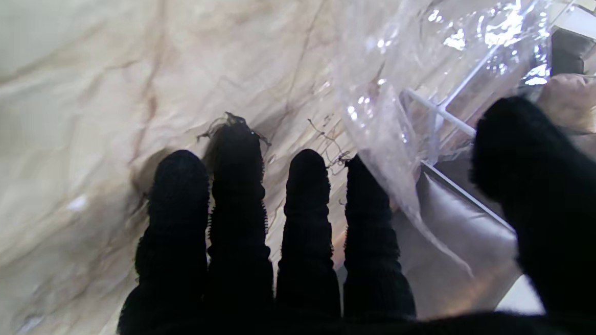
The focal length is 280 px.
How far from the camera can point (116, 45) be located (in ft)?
0.227

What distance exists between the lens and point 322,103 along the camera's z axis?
0.528 feet

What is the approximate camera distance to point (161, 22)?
0.073 metres

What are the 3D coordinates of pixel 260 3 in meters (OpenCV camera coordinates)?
(-0.012, -0.054, 0.091)

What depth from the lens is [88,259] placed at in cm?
10.8

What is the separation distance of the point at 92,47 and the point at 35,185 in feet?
0.145

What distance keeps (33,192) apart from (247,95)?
77 millimetres

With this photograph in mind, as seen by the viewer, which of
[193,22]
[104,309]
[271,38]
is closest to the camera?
[193,22]

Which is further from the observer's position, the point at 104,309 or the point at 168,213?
the point at 104,309

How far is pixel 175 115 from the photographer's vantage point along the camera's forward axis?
3.77 inches

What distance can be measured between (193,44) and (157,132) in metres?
0.032

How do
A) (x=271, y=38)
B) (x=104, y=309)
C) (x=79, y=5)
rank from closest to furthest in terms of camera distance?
1. (x=79, y=5)
2. (x=271, y=38)
3. (x=104, y=309)

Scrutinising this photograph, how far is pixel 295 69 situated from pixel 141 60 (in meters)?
0.067

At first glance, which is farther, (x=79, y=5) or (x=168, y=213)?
(x=168, y=213)

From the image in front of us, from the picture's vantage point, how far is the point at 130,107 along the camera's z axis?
8.2 cm

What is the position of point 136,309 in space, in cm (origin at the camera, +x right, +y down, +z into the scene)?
(-4.7, 4.1, 7.9)

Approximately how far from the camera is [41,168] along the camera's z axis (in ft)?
0.246

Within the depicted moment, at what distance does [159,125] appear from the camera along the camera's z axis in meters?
0.094

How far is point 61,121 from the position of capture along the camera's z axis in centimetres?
7.1

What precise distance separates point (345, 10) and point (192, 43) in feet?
0.236

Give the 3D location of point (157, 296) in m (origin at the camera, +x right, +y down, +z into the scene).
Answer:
(-0.042, 0.038, 0.080)

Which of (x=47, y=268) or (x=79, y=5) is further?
(x=47, y=268)

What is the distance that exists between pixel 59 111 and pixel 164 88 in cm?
2.8
